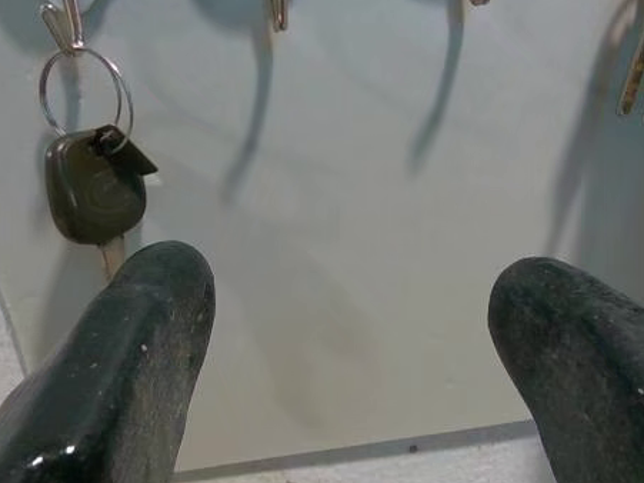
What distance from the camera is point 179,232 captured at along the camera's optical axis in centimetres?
20.3

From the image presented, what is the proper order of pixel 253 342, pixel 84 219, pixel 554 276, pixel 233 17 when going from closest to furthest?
pixel 554 276 → pixel 84 219 → pixel 233 17 → pixel 253 342

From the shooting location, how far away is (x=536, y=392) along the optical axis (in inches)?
3.53

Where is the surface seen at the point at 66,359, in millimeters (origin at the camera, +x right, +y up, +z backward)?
(-28, -13, -65)

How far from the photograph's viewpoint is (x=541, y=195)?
0.214 meters

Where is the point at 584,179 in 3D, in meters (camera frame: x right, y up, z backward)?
(0.096, 0.023, -0.213)

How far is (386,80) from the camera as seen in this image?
0.639 feet

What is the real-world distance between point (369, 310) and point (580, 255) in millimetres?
83

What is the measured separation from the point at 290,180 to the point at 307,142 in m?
0.015

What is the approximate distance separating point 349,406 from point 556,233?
0.106 metres

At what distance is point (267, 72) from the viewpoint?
0.621 feet

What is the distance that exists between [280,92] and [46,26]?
2.94 inches

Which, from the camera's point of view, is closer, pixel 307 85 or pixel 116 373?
pixel 116 373

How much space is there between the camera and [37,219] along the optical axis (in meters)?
0.198

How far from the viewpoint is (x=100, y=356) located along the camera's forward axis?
0.064 metres

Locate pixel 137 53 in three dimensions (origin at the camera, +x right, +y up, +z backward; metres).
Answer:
(-0.058, 0.060, -0.182)

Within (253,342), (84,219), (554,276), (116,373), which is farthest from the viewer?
(253,342)

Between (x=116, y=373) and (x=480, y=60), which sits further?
(x=480, y=60)

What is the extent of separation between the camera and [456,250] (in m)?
0.218

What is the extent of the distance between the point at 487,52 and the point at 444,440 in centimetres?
16.1

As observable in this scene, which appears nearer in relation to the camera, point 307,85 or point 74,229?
point 74,229

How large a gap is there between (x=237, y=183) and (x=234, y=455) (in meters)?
0.117

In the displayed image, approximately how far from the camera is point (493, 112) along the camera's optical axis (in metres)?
0.202
